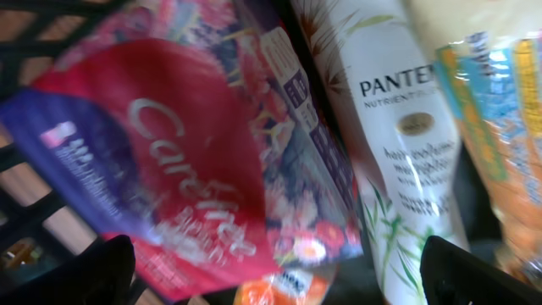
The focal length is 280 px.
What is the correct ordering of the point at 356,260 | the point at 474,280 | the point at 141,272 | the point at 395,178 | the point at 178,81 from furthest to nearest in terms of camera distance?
1. the point at 356,260
2. the point at 141,272
3. the point at 395,178
4. the point at 178,81
5. the point at 474,280

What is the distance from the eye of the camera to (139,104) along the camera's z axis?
0.10 meters

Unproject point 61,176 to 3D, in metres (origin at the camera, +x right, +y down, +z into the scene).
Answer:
(-0.090, 0.010, 0.117)

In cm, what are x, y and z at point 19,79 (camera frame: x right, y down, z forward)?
(-11.7, -3.4, 12.6)

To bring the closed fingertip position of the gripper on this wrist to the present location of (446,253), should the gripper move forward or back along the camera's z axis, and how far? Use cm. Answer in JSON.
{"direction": "back", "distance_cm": 1.9}

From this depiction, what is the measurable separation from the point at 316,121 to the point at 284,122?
14mm

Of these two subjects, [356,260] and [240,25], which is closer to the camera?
[240,25]

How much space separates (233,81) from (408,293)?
13.1 centimetres

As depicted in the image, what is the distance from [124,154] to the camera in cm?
10.3

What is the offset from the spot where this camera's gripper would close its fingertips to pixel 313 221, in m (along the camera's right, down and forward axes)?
(0.018, -0.006, 0.015)

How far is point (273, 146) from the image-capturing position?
97 millimetres

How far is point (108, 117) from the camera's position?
0.10 m

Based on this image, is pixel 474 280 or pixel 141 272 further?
pixel 141 272

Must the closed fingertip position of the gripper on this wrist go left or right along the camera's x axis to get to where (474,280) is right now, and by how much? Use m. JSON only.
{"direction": "right", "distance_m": 0.050}

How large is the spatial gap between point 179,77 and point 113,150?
0.133ft

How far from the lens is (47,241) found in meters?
0.14

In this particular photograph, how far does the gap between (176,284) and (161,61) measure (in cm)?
11.2

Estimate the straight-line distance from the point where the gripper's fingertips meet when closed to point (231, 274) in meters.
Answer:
0.04

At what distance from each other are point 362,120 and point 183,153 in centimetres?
7.2

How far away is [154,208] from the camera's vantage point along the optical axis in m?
0.11

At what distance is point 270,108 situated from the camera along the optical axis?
93 mm

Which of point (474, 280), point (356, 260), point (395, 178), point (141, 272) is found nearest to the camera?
point (474, 280)

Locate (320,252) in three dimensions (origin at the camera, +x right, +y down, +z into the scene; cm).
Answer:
(2.1, 4.3, 11.8)

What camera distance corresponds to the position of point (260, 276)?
13.1 cm

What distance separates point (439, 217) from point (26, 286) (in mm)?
134

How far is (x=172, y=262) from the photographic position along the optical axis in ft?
0.42

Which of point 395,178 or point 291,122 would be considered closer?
point 291,122
